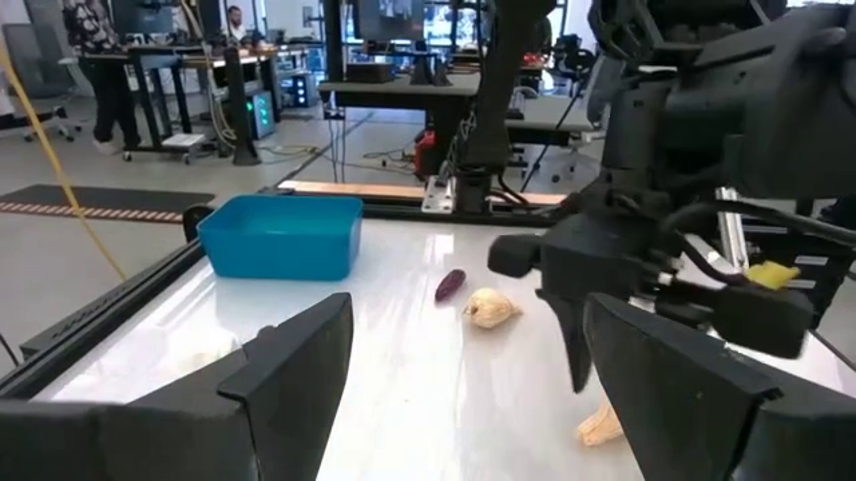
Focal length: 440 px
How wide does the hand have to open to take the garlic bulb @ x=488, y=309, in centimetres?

Around 4.1 centimetres, I'd say.

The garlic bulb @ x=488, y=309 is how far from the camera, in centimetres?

Close to 44.0 centimetres.

